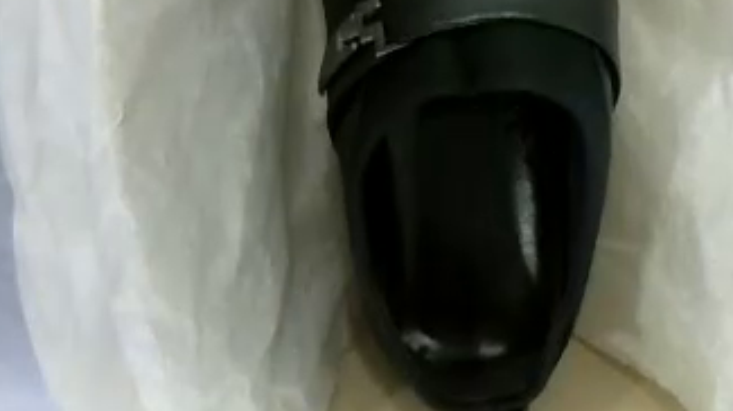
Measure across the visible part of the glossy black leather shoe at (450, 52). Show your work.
True size ~ 7.3 cm
Edge pixels: (326, 58), (614, 46)
Size in the image = sqrt((614 - 326)**2 + (58 - 46)**2) = 288 px
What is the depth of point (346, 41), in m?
0.204
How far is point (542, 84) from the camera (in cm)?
18.7
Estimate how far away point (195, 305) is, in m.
0.206
